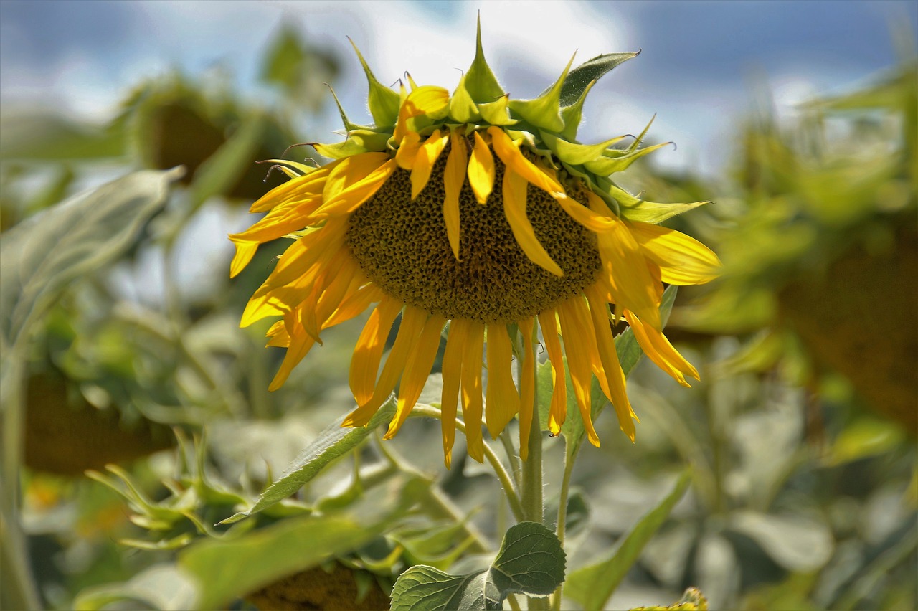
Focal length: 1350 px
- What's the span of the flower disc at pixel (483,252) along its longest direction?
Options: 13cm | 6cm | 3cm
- 13cm
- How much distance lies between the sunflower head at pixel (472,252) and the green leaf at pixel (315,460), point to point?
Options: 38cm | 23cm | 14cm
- 14cm
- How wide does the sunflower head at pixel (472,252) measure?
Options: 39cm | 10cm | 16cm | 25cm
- 25cm
